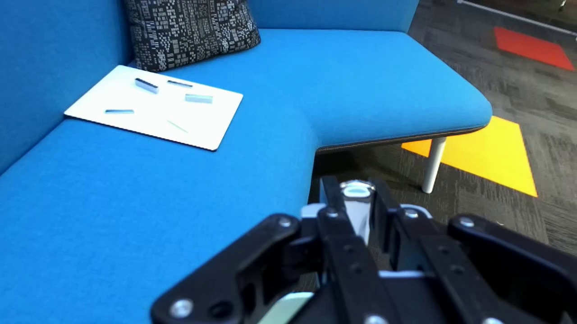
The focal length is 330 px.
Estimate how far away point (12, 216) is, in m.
0.471
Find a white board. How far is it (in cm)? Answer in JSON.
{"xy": [157, 121], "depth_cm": 64.0}
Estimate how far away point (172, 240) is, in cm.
49.9
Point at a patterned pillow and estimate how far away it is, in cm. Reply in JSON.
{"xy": [193, 31], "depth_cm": 77.8}
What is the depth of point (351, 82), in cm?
89.2
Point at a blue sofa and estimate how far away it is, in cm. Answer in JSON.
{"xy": [253, 180], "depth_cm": 59.9}
